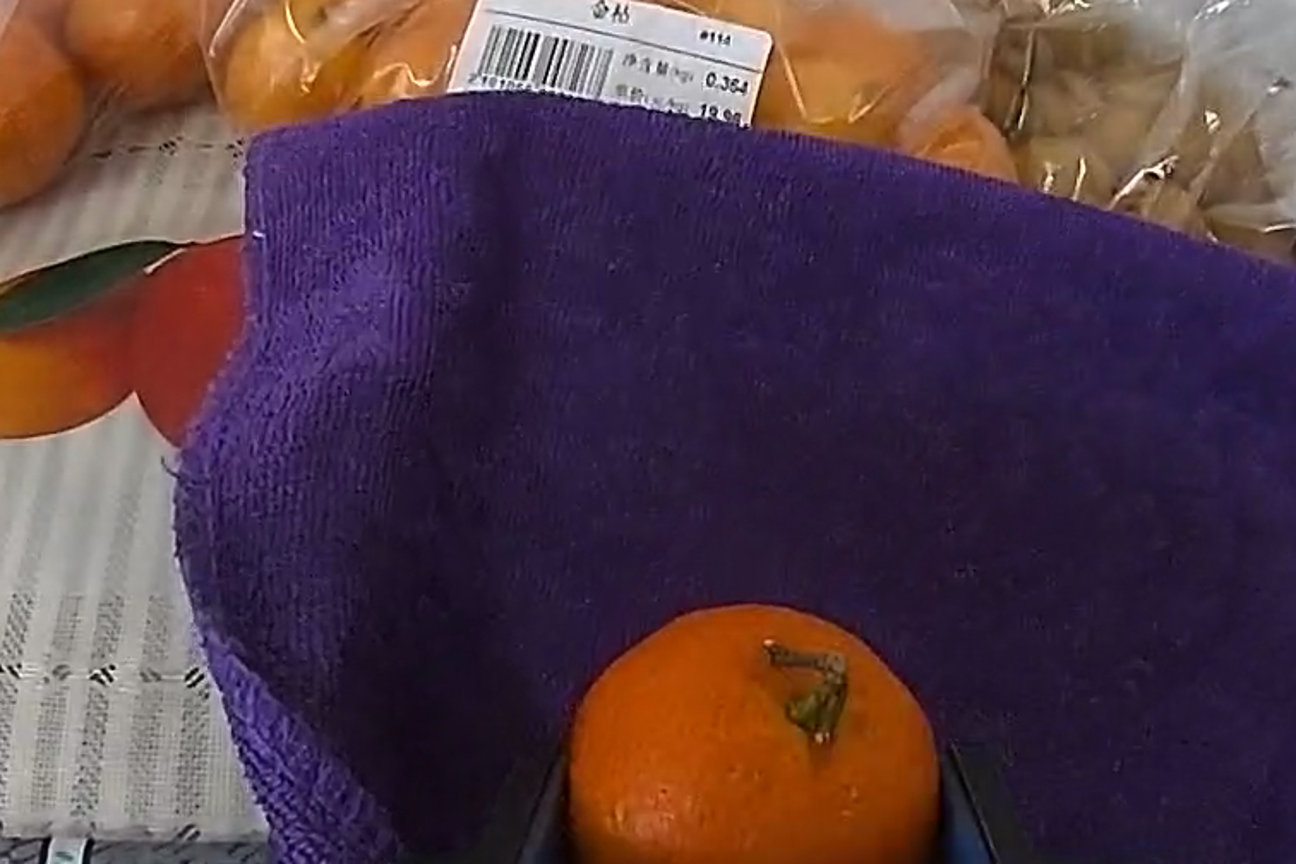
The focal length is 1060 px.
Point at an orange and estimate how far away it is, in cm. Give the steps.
Position in the image: (755, 770)
Edge pixels: (570, 801), (937, 788)
Size in the image = √((937 - 570)² + (801 - 788)²) = 367 px
Real size ≈ 3.7 cm
Depth = focal length × real size / size in the image = 1060 × 3.7 / 367 = 10.7 cm
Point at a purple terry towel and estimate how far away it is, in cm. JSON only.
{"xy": [1288, 585], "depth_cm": 18.1}
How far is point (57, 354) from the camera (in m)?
0.154
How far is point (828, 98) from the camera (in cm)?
18.0
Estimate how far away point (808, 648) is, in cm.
11.2
